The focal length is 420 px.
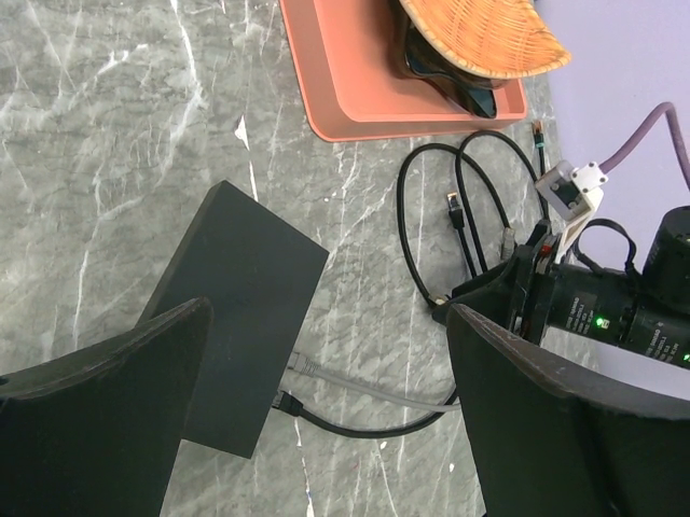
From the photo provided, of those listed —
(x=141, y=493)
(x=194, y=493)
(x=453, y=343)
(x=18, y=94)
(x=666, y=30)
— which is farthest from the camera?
(x=666, y=30)

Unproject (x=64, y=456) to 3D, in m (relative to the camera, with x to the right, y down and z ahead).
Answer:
(-0.049, 0.034, 0.074)

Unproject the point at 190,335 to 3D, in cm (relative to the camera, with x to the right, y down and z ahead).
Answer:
(-4.8, 2.3, 13.3)

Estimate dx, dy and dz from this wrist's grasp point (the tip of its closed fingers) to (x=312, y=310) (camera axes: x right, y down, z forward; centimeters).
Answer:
(-2.0, 2.3, 19.8)

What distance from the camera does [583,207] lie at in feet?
1.044

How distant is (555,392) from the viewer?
7.4cm

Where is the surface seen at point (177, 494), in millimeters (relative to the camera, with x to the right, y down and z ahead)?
(-106, 149, 266)

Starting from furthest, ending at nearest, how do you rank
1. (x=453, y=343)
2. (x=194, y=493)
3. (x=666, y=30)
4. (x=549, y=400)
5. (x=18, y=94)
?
(x=666, y=30) → (x=194, y=493) → (x=18, y=94) → (x=453, y=343) → (x=549, y=400)

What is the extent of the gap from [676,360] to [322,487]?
28.4cm

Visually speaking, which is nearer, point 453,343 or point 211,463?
point 453,343

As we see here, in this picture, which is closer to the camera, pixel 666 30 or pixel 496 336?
pixel 496 336

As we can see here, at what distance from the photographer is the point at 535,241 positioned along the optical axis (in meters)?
0.389

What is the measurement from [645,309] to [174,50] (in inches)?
15.42

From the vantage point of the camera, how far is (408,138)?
0.452 metres

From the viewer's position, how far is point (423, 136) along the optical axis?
469 millimetres

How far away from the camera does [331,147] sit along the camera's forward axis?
1.252ft

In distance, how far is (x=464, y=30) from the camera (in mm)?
438

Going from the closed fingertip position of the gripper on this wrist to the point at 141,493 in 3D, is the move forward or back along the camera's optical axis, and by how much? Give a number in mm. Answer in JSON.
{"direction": "back", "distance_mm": 48}

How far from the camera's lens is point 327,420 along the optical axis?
13.58 inches

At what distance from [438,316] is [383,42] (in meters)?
0.283

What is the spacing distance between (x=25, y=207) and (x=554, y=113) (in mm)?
756

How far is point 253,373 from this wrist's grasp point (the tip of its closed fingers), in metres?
0.154

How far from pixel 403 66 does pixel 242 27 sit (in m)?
0.146

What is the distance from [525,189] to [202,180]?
484 millimetres

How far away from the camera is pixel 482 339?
0.110 metres

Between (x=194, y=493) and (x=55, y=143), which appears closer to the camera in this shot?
(x=55, y=143)

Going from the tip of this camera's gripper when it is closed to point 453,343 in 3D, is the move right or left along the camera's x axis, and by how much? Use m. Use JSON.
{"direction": "right", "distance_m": 0.042}
